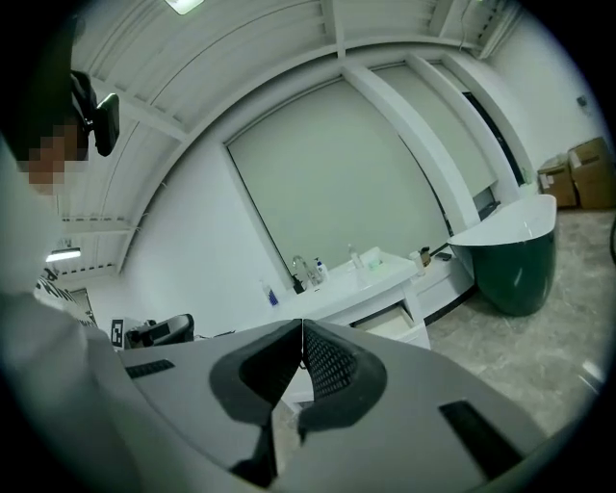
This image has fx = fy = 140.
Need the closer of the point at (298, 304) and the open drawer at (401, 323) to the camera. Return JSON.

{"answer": "open drawer at (401, 323)"}

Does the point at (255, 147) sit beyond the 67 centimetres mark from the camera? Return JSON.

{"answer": true}

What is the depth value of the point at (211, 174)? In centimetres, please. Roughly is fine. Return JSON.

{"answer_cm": 123}

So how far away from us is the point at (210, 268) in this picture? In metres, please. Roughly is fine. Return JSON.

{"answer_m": 1.31}

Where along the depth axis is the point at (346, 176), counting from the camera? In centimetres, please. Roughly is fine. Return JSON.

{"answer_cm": 118}

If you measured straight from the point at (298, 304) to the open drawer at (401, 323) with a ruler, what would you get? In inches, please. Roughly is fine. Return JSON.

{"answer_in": 21}

